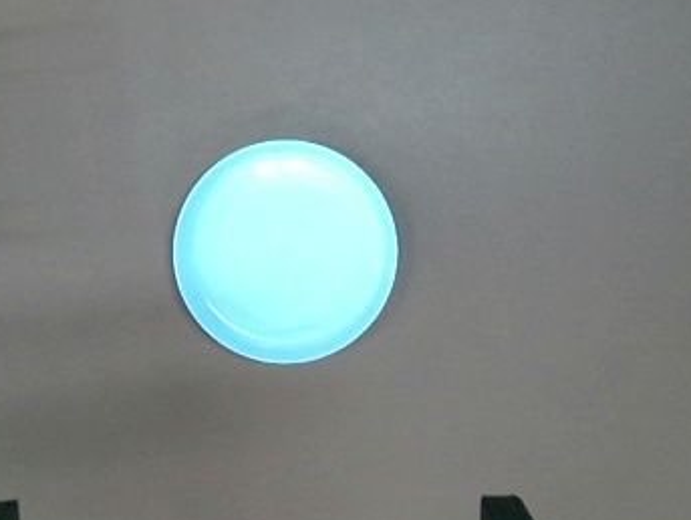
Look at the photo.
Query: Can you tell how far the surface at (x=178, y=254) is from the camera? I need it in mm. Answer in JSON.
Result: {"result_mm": 637}
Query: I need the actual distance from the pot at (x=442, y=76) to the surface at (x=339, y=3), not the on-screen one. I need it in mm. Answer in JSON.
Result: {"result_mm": null}
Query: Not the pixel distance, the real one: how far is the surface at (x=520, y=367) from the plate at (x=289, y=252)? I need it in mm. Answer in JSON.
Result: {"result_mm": 224}
